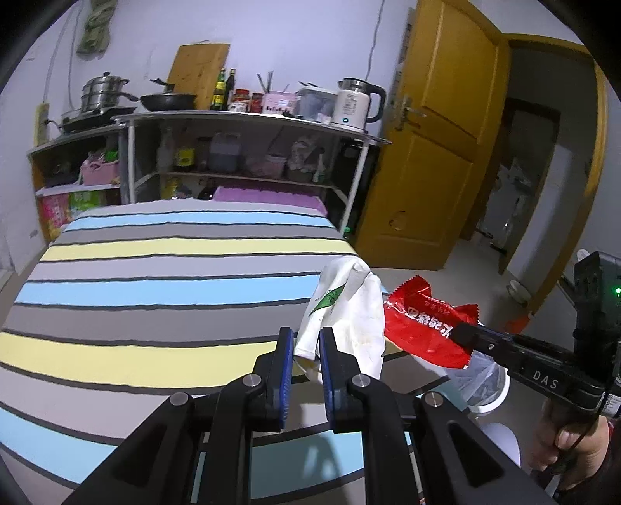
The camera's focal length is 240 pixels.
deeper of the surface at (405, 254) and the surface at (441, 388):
surface at (405, 254)
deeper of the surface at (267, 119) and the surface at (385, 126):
surface at (385, 126)
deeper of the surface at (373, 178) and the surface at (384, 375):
surface at (373, 178)
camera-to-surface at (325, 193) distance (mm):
1370
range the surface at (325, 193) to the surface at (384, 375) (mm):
1282
